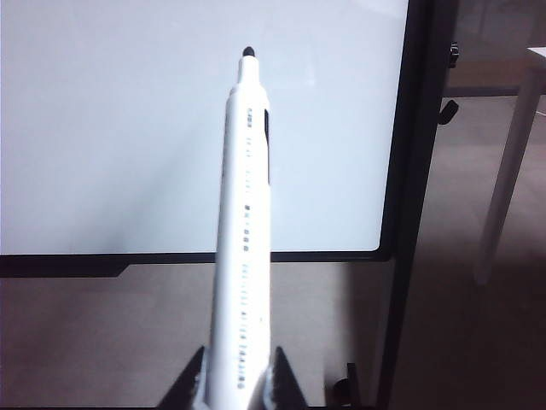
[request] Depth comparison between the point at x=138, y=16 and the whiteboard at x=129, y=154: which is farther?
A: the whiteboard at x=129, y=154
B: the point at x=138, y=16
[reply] A
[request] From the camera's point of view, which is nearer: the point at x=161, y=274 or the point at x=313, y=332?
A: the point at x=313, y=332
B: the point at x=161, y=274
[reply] A
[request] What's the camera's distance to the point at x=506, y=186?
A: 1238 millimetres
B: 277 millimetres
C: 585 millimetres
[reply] A
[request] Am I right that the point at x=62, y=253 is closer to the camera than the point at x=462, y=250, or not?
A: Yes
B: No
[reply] A
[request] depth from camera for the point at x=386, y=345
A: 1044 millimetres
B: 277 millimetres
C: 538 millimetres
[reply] C
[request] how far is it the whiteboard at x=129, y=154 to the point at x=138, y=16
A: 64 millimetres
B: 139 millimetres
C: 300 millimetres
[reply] B
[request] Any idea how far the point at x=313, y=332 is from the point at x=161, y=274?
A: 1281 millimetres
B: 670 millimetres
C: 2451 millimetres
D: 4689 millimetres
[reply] B
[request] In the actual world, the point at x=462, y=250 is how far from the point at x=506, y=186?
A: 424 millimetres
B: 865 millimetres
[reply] A
